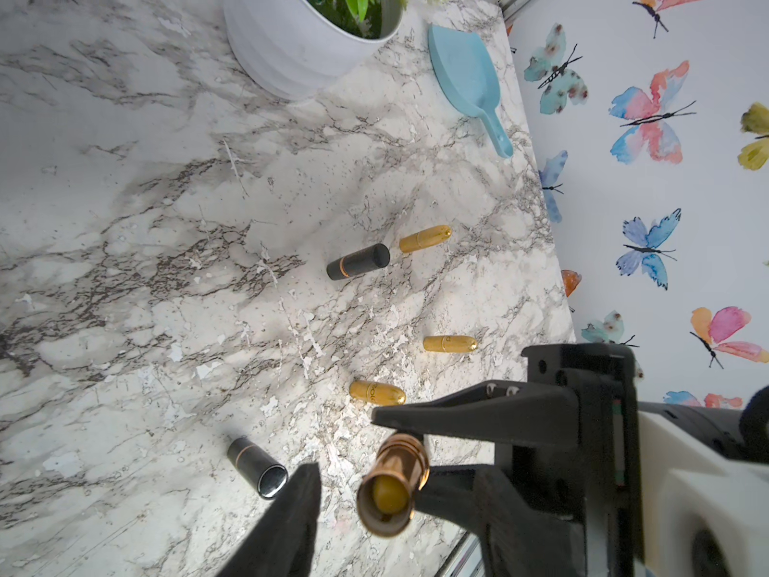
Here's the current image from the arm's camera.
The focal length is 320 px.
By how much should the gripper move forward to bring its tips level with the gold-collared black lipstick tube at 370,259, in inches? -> The gold-collared black lipstick tube at 370,259 is 8 in ahead.
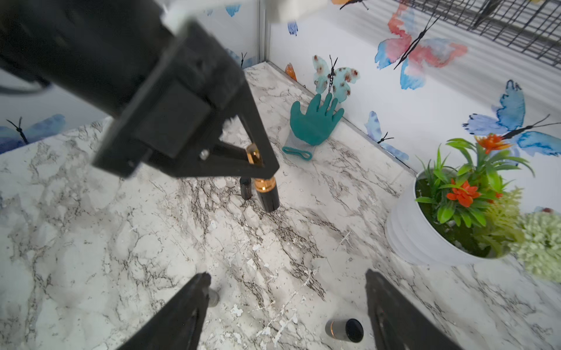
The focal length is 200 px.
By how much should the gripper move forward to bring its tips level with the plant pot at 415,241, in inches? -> The plant pot at 415,241 is 6 in ahead.
